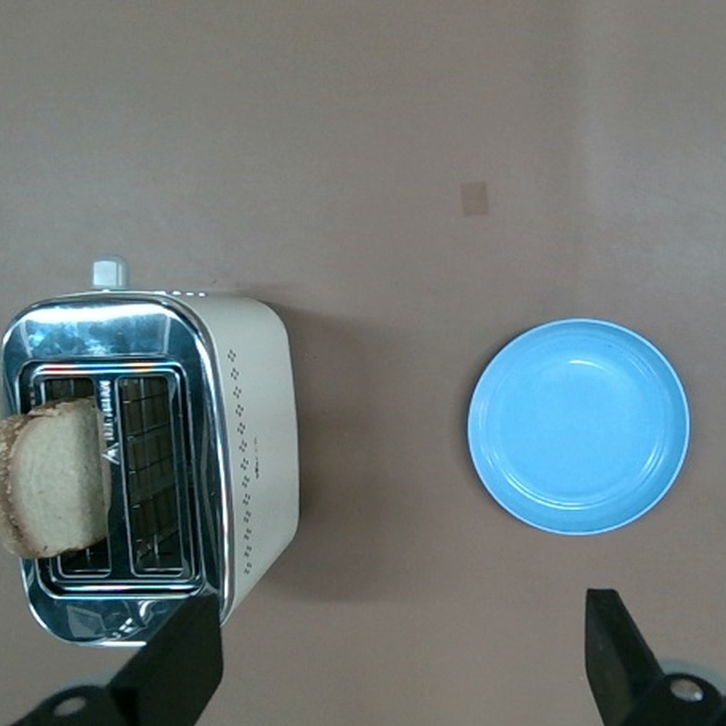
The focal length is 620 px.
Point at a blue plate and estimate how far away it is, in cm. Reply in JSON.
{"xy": [577, 409], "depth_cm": 56.9}
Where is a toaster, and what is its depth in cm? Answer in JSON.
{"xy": [183, 373], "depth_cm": 40.7}
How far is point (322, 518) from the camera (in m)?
0.598
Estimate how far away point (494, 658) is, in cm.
60.5
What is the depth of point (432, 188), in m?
0.561
